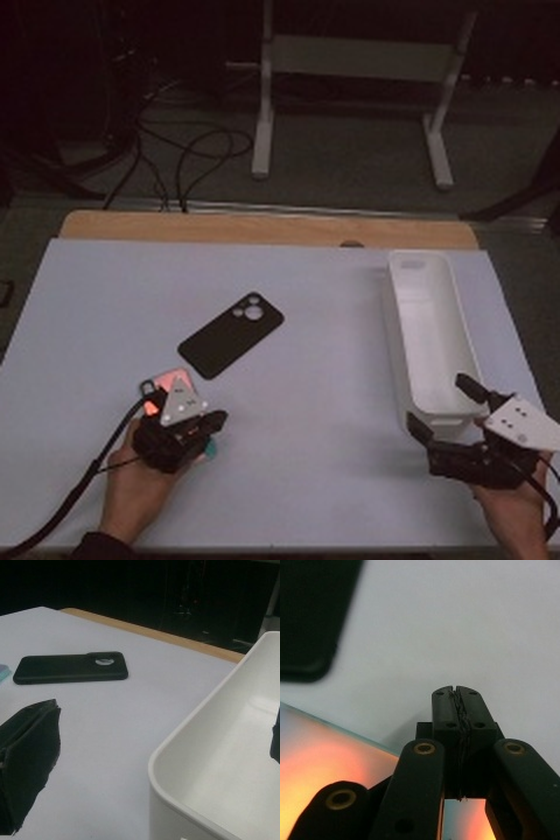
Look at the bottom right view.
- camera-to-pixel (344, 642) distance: 16.0 cm
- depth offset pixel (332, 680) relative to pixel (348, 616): -2.7 cm
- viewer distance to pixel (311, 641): 14.7 cm
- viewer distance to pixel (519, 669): 15.2 cm
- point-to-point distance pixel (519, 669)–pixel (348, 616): 11.7 cm
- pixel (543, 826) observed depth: 4.6 cm
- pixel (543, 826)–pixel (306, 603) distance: 17.3 cm
